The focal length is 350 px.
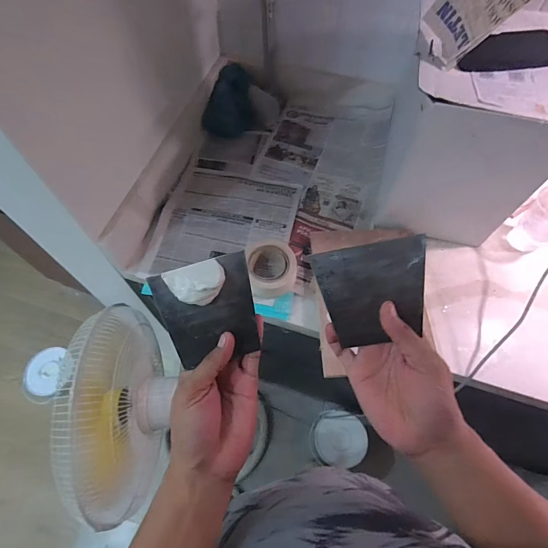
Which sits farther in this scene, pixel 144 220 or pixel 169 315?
pixel 144 220

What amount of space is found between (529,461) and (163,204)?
144.7cm

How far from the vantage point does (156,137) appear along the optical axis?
2.364 ft

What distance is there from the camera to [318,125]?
91.2 centimetres

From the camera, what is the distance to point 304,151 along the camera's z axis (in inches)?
34.31

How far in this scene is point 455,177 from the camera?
0.628m

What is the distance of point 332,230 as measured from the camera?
0.758m

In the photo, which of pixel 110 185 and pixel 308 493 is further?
pixel 110 185

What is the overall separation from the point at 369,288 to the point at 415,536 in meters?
0.227

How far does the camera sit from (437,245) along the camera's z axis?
0.772 m

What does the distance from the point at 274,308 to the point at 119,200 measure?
14.27 inches

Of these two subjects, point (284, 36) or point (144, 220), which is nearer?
point (144, 220)

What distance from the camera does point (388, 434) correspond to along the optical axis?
320 millimetres

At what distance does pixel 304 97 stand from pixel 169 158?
407 millimetres

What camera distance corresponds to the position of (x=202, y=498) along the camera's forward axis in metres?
0.303

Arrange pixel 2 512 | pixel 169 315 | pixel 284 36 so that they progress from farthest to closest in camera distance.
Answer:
pixel 2 512, pixel 284 36, pixel 169 315

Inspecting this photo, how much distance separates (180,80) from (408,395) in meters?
0.753

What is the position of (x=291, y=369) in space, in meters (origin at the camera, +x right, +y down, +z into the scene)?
(0.070, 0.375, 1.371)

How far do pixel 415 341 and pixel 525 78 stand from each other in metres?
0.535

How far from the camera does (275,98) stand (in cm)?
88.5

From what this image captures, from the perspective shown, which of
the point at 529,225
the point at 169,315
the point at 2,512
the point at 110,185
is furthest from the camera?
the point at 2,512

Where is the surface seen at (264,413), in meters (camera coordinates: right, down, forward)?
(-0.037, 0.538, 1.338)

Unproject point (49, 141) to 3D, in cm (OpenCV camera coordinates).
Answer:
(-32.5, -19.2, 50.3)
